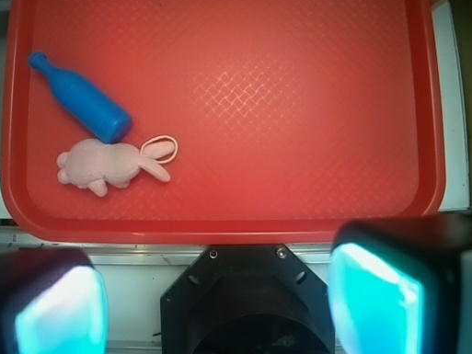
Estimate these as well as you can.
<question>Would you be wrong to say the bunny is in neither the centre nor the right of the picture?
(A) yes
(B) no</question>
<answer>(B) no</answer>
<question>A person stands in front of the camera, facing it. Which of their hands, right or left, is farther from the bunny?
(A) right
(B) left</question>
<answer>(B) left</answer>
